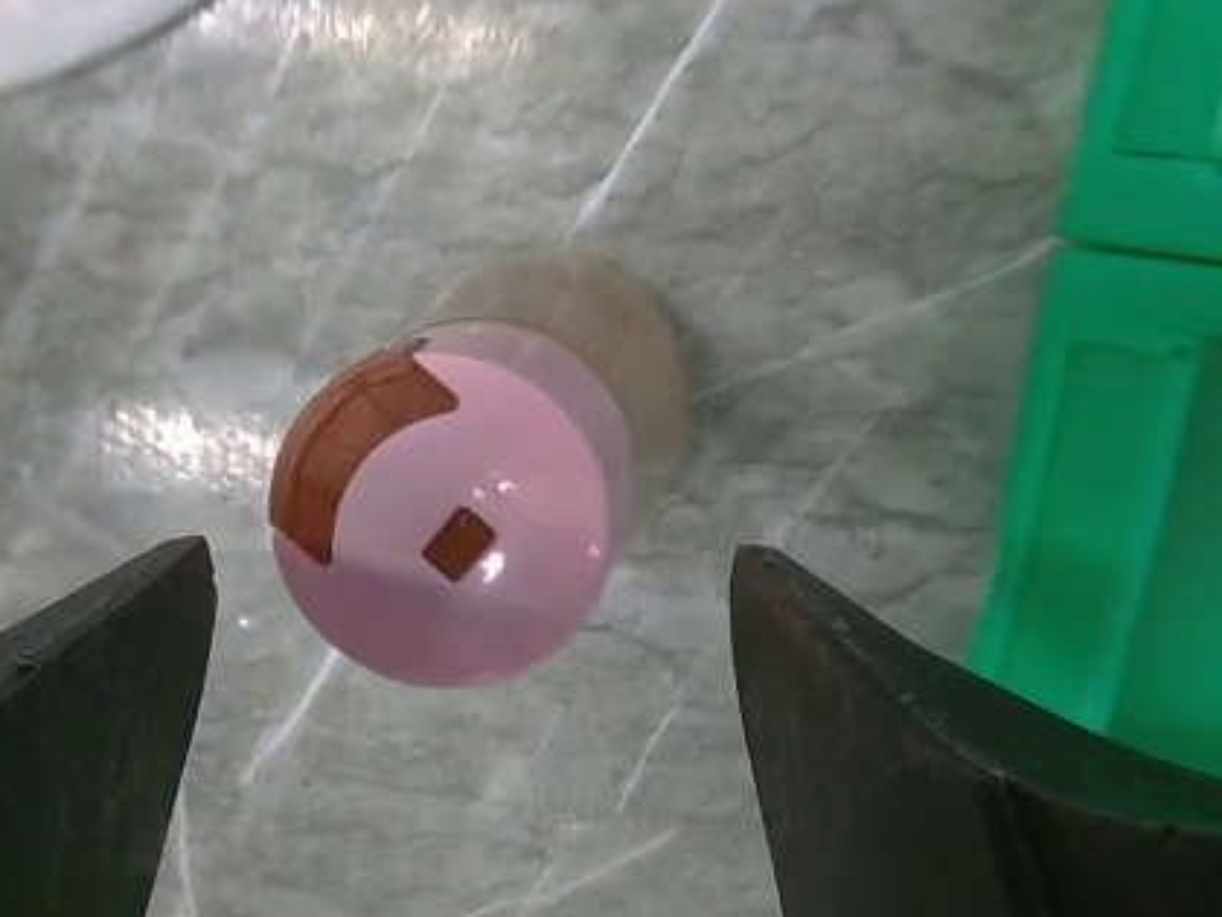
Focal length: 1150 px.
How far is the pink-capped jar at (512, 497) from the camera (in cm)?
15.2
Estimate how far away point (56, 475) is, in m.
0.279
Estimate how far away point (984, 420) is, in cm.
23.9
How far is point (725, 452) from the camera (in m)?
0.250
